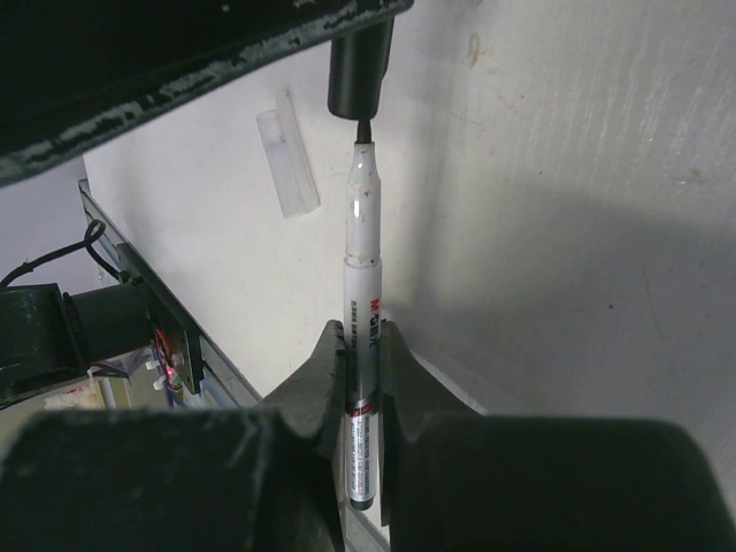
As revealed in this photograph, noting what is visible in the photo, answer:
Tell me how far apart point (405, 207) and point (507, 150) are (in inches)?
1.50

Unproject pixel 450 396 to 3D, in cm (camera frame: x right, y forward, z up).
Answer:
(1.6, 8.6, -2.3)

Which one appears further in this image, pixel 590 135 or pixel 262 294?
pixel 262 294

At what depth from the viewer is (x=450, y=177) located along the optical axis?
11.8 centimetres

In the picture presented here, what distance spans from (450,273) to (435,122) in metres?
0.041

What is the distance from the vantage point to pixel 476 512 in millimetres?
30

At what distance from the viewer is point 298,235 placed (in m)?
0.185

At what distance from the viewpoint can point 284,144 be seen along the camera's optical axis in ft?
0.548

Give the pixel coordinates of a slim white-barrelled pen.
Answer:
(362,230)

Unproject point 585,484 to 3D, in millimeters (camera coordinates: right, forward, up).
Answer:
(15, 31, -14)

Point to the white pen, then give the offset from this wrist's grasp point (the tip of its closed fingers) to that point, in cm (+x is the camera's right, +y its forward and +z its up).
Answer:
(362, 254), offset (0.0, -4.2, 2.3)

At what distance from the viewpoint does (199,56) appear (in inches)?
2.44

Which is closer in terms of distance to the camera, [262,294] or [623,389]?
[623,389]

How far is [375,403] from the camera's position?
0.128 meters

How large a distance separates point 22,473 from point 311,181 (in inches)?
5.65

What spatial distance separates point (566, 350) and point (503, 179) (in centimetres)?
4.3

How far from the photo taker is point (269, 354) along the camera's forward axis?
0.786 ft

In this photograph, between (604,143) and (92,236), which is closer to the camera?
(604,143)

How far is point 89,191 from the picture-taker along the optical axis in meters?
0.581
